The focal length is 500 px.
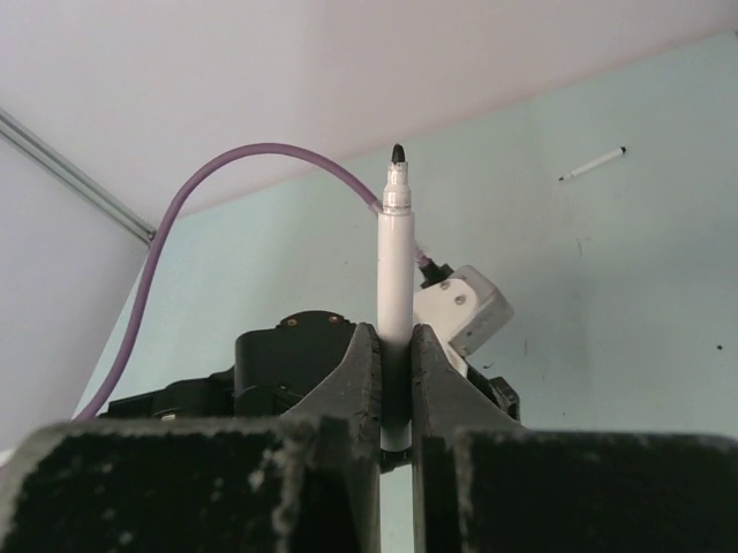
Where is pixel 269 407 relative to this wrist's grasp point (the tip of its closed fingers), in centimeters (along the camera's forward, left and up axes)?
(7.7, 5.3, -4.1)

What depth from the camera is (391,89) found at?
2.623 ft

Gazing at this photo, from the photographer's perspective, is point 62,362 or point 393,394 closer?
point 393,394

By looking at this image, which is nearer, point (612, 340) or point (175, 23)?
point (612, 340)

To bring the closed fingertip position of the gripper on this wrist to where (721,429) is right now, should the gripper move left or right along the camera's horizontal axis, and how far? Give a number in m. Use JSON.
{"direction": "right", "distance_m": 0.289}

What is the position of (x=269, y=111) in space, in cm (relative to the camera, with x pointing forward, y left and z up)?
(86.4, 17.0, 28.4)

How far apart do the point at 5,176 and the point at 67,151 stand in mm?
114

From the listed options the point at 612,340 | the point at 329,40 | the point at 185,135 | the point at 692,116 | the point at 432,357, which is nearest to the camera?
the point at 432,357

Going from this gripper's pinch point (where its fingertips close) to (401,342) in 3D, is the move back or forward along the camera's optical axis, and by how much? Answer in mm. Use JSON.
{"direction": "back", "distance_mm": 20}

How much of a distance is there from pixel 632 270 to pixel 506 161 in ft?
0.86

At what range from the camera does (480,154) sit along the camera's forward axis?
0.74 m

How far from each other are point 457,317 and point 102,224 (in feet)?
3.41

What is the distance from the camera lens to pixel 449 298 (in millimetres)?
287

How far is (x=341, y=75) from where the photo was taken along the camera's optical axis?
79.1cm

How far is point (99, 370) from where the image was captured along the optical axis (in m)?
0.93

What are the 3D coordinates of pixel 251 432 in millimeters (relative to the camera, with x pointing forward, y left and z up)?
(37, 9, -11)

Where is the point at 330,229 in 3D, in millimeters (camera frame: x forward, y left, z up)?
(820, 62, 76)

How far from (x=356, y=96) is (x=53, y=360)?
73.7 centimetres

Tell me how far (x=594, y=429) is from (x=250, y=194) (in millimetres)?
784

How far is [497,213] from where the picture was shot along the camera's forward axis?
660 mm

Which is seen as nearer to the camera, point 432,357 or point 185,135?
point 432,357

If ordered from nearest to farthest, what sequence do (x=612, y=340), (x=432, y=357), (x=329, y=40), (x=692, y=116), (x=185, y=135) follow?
(x=432, y=357) → (x=612, y=340) → (x=692, y=116) → (x=329, y=40) → (x=185, y=135)

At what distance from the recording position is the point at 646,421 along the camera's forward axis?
43.1 centimetres

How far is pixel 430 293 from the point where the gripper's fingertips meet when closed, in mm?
150

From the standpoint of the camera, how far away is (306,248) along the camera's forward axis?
0.83 m

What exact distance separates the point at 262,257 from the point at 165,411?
0.59 metres

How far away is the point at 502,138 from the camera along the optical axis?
74.0 cm
